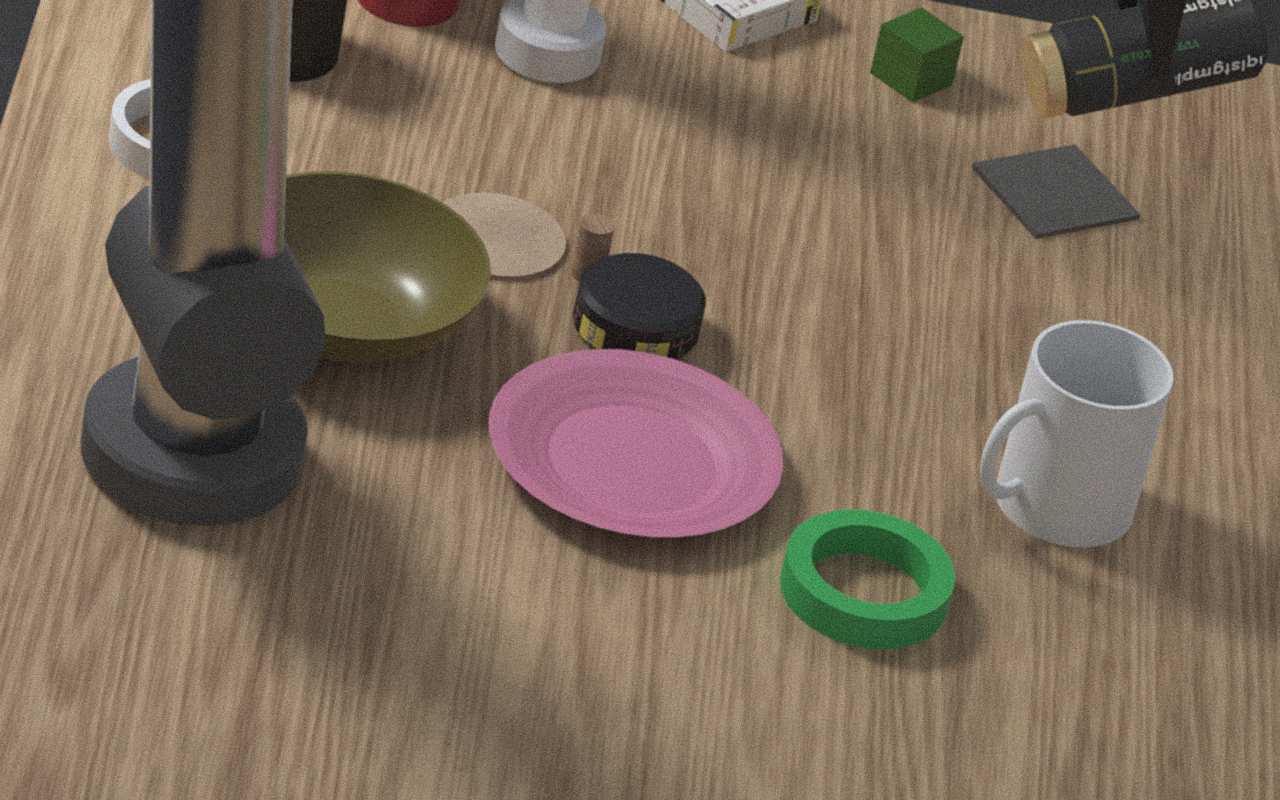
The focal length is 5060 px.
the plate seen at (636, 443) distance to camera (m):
3.3
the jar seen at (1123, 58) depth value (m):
3.2
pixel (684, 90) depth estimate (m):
3.6
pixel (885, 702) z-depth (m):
3.1
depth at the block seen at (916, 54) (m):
3.6
